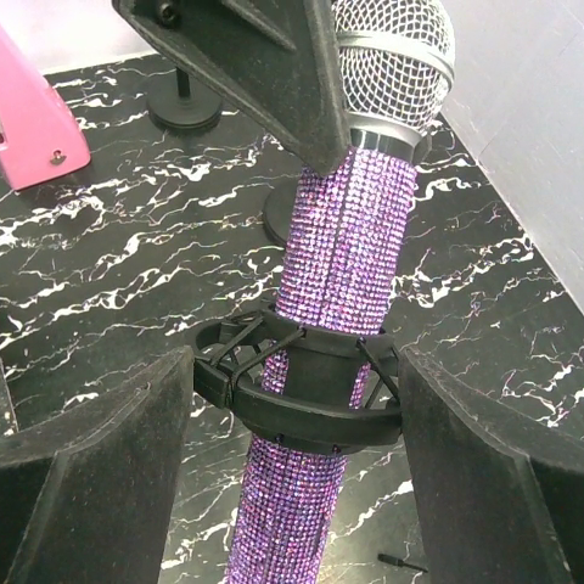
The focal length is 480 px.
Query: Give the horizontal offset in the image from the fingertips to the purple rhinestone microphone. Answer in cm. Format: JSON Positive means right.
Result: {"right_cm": 3.1}
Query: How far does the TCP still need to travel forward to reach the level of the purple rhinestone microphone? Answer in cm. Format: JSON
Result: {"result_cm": 7.3}
